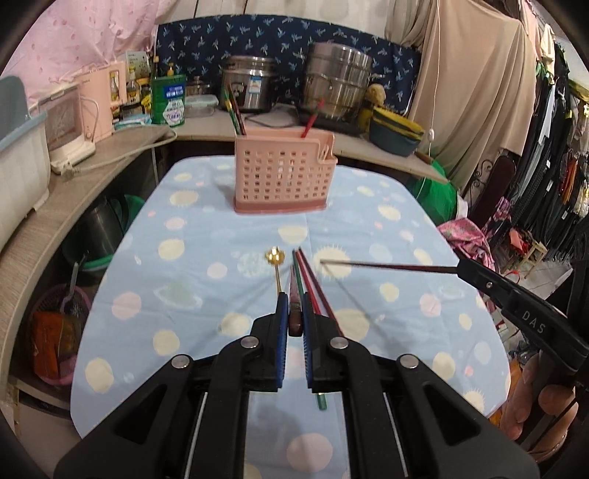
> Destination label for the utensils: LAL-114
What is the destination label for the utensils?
LAL-114
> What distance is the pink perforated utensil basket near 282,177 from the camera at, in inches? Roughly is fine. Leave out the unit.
15
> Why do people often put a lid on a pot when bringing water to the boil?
A lid traps heat, so the water boils faster.
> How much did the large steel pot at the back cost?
Can't tell from the photo
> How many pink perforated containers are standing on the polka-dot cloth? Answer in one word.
One
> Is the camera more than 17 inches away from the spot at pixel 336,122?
yes
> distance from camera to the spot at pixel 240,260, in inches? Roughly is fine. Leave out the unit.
13
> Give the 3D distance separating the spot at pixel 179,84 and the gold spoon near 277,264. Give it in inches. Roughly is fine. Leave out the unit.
26
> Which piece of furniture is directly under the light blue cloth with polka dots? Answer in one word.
Table
